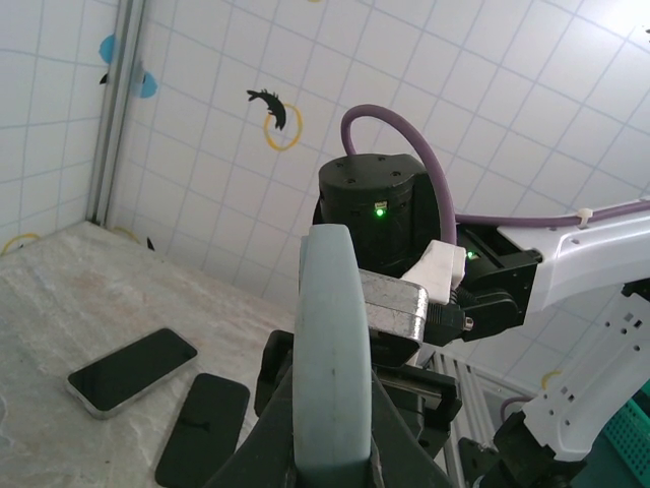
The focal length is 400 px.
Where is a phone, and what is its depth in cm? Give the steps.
Location: (107, 385)
Opposite edges: (81, 401), (179, 336)
Span in pixels = √((179 − 81)² + (401 − 336)²) = 118 px
Physical span ≈ 14.4 cm
Distance = focal length × physical span / span in pixels = 400 × 14.4 / 118 = 48.8 cm
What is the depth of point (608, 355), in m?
0.405
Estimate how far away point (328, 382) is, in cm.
6.6
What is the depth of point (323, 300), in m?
0.075
